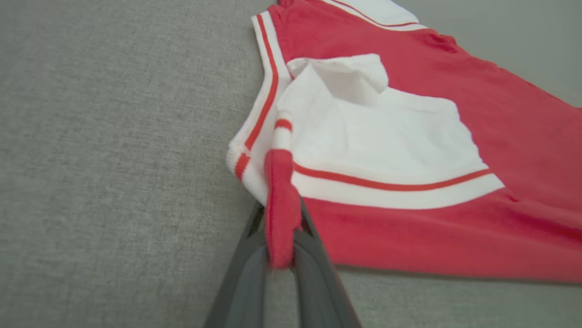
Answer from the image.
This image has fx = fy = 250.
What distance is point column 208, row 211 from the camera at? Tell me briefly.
The estimated depth of point column 208, row 211 from the camera is 4.3 inches.
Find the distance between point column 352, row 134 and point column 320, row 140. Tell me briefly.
Point column 352, row 134 and point column 320, row 140 are 1.0 inches apart.
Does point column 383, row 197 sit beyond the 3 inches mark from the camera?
yes
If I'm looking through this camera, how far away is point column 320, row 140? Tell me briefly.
Relative to the camera, point column 320, row 140 sits at a depth of 5.3 inches.
